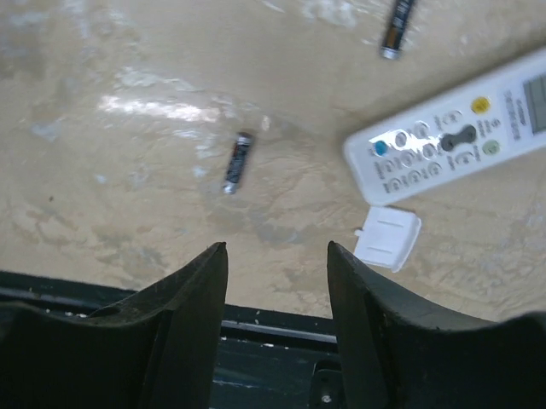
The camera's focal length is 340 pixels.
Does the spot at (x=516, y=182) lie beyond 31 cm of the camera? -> no
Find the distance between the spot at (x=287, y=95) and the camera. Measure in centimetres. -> 20.0 cm
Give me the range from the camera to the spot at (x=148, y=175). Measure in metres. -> 0.238 m
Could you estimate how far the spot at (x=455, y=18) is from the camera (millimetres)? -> 171 mm
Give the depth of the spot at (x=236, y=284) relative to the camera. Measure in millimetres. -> 279 mm
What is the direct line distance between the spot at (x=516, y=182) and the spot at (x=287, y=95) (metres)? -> 0.155 m
